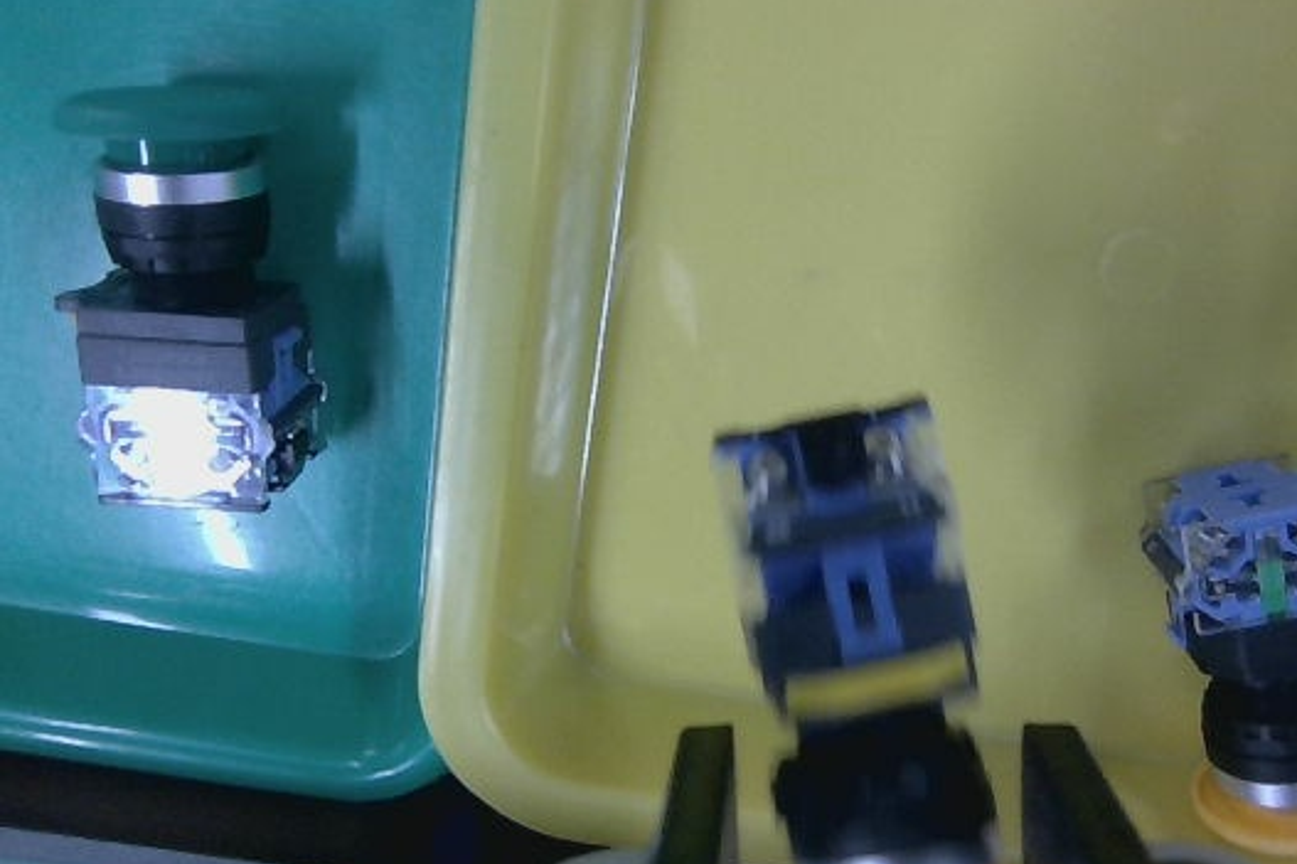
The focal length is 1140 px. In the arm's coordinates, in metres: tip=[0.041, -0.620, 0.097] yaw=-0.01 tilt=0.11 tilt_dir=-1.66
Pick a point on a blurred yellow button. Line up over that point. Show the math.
Blurred yellow button: at (847, 592)
Going straight down, the gripper lands at: (876, 793)
Offset right in the image ≈ -0.003 m
Offset up in the image ≈ 0.028 m
Image right, in the arm's axes = (cos(yaw), sin(yaw)) = (cos(-0.01), sin(-0.01)) = (1.000, -0.010)
Image up, in the arm's axes = (-sin(yaw), cos(yaw)) = (0.010, 1.000)
Move = offset right * image right + offset up * image up = -0.003 * (1.000, -0.010) + 0.028 * (0.010, 1.000) = (-0.003, 0.028) m
New position = tip + move = (0.041, -0.620) + (-0.003, 0.028) = (0.038, -0.592) m
Length of the move = sqrt((-0.003)^2 + 0.028^2) = 0.028 m
Lined up to begin with (within 0.02 m)? 0.028 >= 0.02, so no
